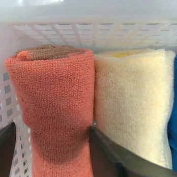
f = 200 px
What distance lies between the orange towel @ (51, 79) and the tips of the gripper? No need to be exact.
4 centimeters
